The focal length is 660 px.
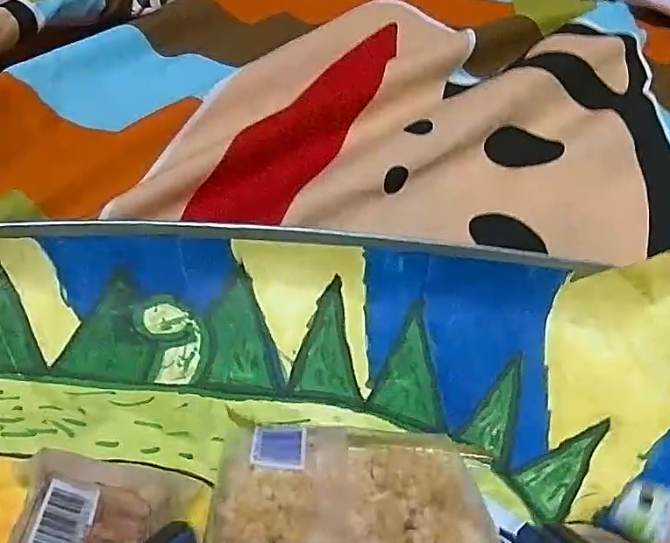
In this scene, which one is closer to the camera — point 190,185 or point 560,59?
point 190,185

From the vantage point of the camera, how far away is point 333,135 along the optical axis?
0.321m

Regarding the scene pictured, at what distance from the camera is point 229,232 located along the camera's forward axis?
252 millimetres

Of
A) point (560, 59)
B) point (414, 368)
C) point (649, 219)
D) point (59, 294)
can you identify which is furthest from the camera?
point (560, 59)

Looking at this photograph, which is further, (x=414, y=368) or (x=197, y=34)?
(x=197, y=34)

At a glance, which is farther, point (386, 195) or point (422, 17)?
point (422, 17)

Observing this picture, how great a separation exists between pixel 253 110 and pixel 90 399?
165 mm

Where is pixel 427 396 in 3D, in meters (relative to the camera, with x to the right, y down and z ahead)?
(0.036, 0.048, 0.249)

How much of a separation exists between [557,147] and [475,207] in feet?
0.235

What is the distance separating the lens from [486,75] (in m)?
0.364

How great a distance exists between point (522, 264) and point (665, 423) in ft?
0.323

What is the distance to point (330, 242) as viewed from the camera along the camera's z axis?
0.864ft

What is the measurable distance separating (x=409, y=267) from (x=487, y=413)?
0.225 feet

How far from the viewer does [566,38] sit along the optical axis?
39.1 cm

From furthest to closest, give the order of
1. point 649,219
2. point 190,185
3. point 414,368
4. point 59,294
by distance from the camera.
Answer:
point 649,219
point 190,185
point 414,368
point 59,294

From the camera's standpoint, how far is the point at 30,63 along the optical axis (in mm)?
313

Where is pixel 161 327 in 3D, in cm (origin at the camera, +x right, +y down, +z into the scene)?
(-6.5, 2.0, 24.0)

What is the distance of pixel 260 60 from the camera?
34.3 centimetres

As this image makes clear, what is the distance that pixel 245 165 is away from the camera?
0.969ft

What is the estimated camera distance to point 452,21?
400 millimetres

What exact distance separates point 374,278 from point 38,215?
0.472ft

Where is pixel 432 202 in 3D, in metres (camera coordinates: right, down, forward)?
(0.046, -0.033, 0.308)

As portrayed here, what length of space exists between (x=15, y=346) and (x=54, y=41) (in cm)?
31.6
